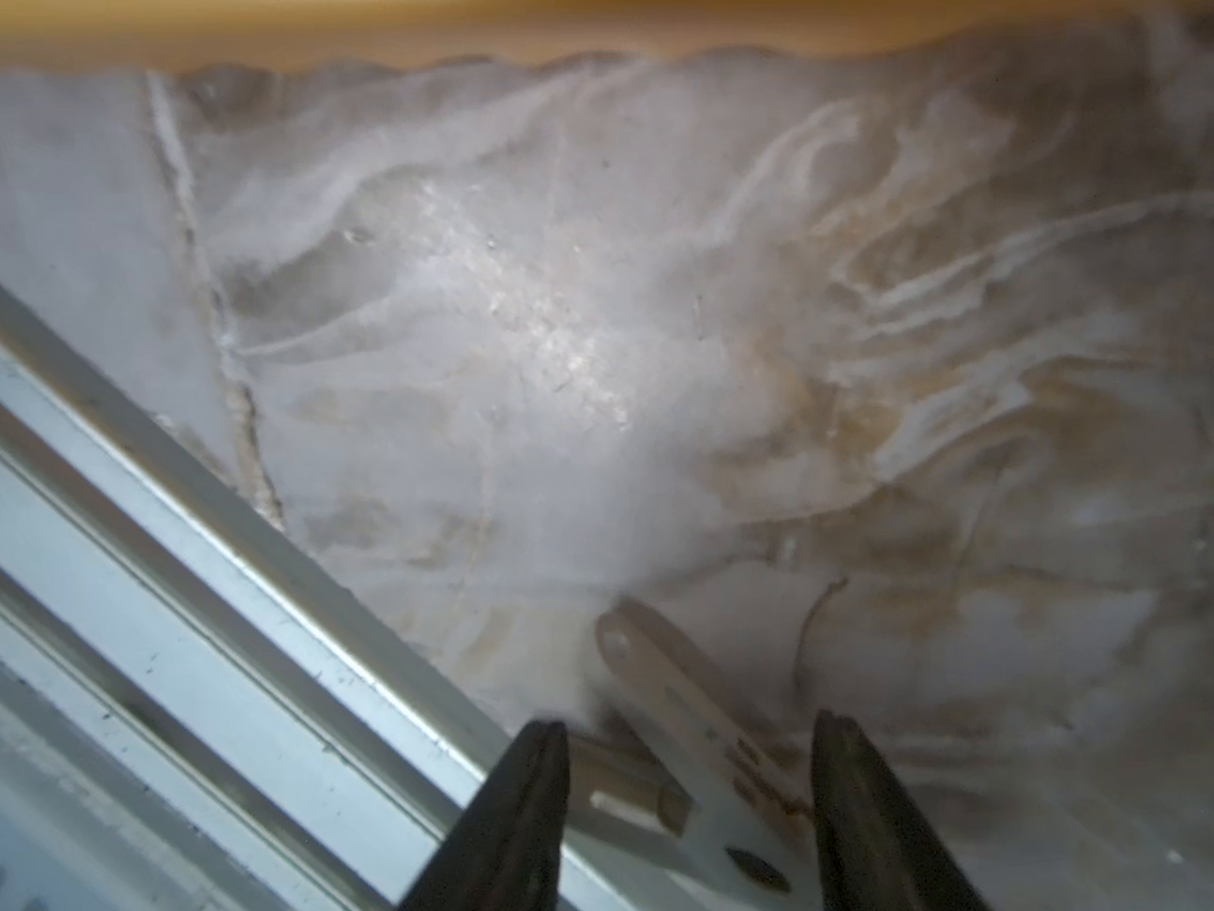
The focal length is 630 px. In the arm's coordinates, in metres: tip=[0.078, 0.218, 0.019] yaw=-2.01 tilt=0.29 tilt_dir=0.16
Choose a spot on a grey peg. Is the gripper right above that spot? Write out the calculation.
Grey peg: pixel (652, 661)
Spot straight below the gripper: (696, 753)
Gap right in the image ~ -0.008 m
Gap up in the image ~ 0.010 m
Image right, in the arm's axes = (cos(yaw), sin(yaw)) = (cos(-2.01), sin(-2.01)) = (-0.425, -0.905)
Image up, in the arm's axes = (-sin(yaw), cos(yaw)) = (0.905, -0.425)
Move = gap right * image right + gap up * image up = -0.008 * (-0.425, -0.905) + 0.010 * (0.905, -0.425) = (0.012, 0.003) m
Target = tip + move = (0.078, 0.218) + (0.012, 0.003) = (0.090, 0.221) m
Distance to move = sqrt(0.012**2 + 0.003**2) = 0.012 m
Lined up (within 0.02 m)? 0.012 < 0.02, so yes
